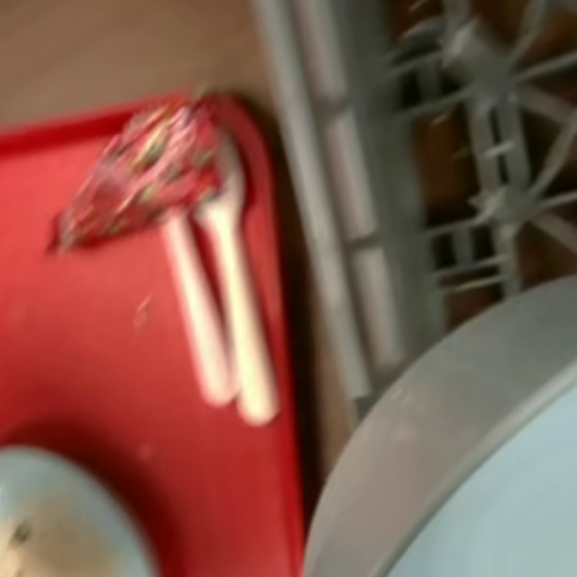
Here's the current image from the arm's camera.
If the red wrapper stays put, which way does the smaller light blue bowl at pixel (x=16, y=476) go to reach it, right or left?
right
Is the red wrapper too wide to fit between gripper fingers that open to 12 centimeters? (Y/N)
N
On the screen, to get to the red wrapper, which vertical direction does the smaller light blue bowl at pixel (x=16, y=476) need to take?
up
